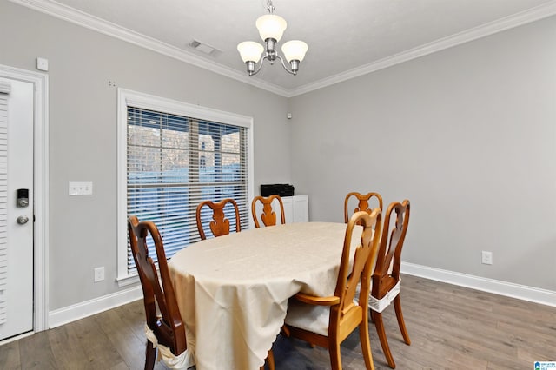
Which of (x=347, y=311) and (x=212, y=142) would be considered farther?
(x=212, y=142)

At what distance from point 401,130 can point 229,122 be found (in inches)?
90.6

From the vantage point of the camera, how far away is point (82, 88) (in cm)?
242

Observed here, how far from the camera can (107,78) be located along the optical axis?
2572 mm

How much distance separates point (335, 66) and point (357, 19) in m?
1.07

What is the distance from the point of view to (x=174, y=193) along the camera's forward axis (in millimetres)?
3080

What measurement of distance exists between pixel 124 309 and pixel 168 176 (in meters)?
1.41

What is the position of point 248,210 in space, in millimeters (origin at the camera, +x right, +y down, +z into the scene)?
(-447, 382, 3902)

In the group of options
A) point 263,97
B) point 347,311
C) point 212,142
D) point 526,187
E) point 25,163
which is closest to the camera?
point 347,311

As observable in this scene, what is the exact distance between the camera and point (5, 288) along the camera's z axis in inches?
79.6

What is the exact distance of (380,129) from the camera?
11.7 feet

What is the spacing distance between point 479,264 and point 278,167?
9.58ft

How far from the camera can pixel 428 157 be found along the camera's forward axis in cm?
318

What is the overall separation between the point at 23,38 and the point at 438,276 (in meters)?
4.69

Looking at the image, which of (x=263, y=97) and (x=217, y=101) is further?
(x=263, y=97)

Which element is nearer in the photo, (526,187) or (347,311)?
(347,311)

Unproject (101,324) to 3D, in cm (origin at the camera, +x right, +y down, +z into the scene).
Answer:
(-152, 120, 225)

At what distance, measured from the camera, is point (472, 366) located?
166 centimetres

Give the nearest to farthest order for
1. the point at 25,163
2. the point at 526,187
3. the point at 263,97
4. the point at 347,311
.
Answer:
the point at 347,311 < the point at 25,163 < the point at 526,187 < the point at 263,97

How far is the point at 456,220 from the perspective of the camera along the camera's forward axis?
298 cm

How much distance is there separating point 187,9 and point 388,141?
275 cm

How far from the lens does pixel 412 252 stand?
10.9 ft

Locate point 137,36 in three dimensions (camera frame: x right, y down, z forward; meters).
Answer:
(-1.47, -1.55, 2.75)
